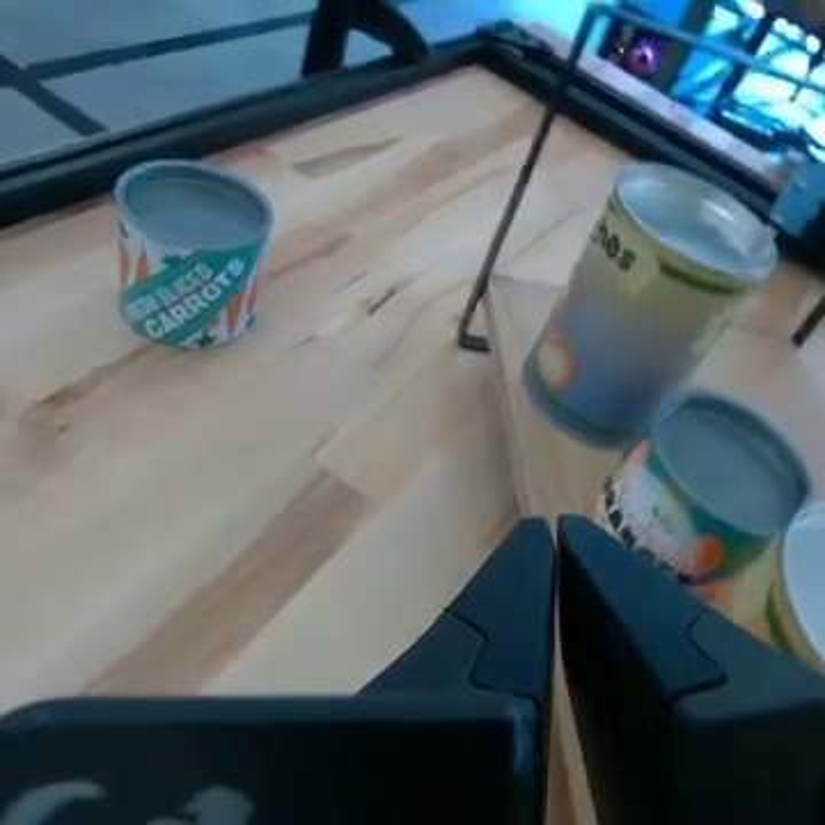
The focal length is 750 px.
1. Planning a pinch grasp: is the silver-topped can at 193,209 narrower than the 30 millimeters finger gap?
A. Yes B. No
B. No
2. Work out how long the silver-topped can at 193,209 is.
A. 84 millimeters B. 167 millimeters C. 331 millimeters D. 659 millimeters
A. 84 millimeters
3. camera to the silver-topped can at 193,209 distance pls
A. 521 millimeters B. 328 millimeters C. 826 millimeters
B. 328 millimeters
